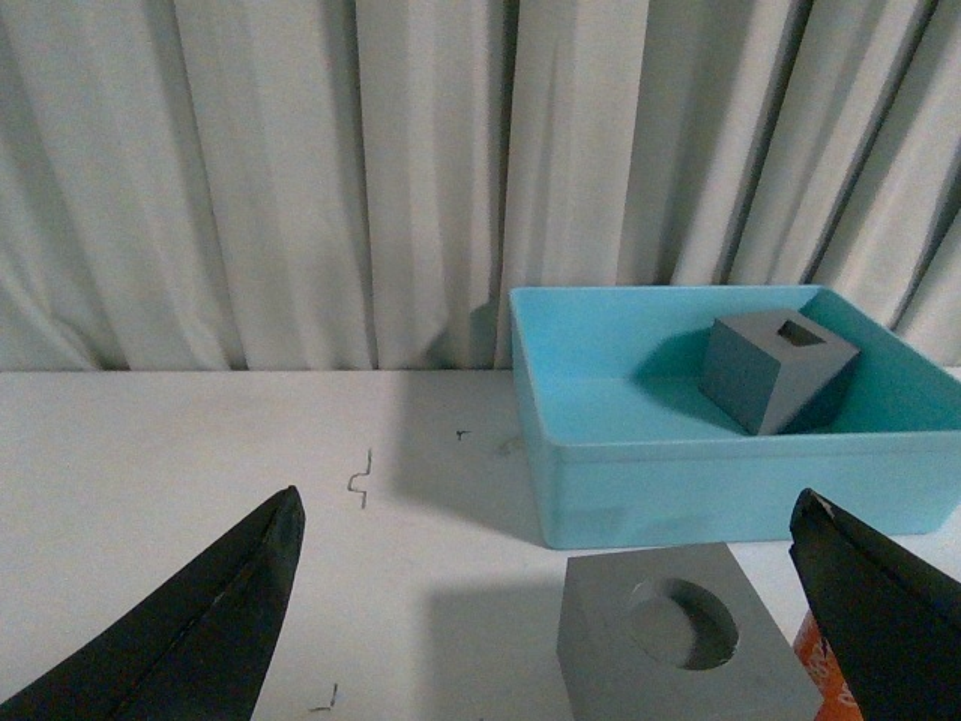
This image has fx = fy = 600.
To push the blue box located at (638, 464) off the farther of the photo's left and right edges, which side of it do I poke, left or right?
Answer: right
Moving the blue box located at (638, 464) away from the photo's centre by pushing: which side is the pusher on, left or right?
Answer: left
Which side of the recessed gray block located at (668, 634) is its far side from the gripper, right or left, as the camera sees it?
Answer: right
